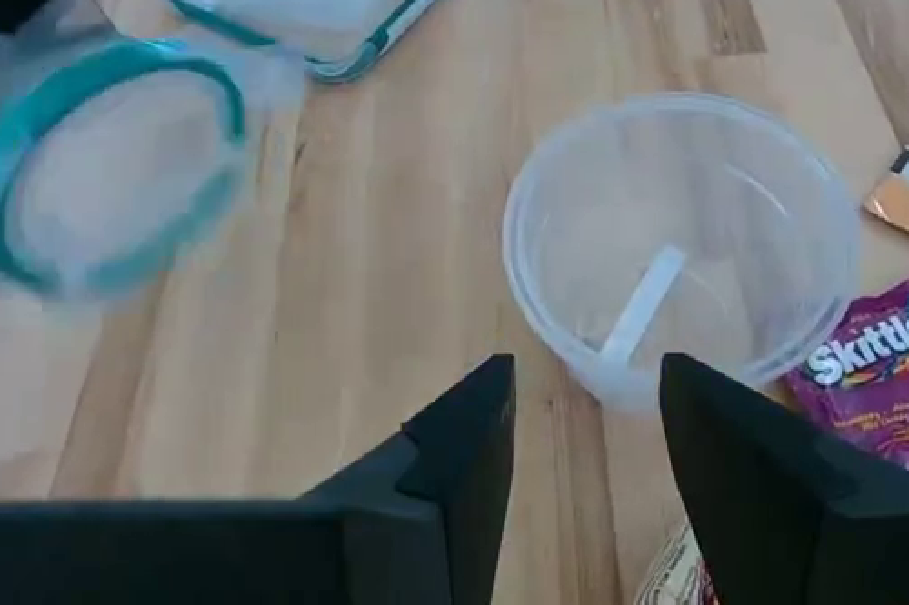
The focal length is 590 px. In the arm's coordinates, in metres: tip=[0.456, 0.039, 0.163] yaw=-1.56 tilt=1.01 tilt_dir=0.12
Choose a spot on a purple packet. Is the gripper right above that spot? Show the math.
Purple packet: at (889, 384)
Going straight down, the gripper lands at: (631, 560)
Error right in the image: about 0.109 m
Error up in the image: about 0.058 m
Image right, in the arm's axes = (cos(yaw), sin(yaw)) = (cos(-1.56), sin(-1.56)) = (0.011, -1.000)
Image up, in the arm's axes = (-sin(yaw), cos(yaw)) = (1.000, 0.011)
Move = error right * image right + error up * image up = 0.109 * (0.011, -1.000) + 0.058 * (1.000, 0.011) = (0.059, -0.108) m
New position = tip + move = (0.456, 0.039) + (0.059, -0.108) = (0.515, -0.069) m
Length of the move = sqrt(0.059^2 + (-0.108)^2) = 0.123 m
Lined up (within 0.02 m)? 0.123 >= 0.02, so no
